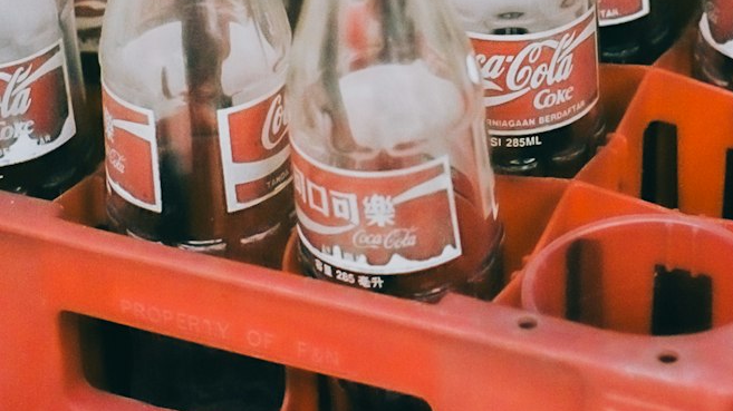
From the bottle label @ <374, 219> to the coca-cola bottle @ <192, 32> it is 9.6 centimeters.
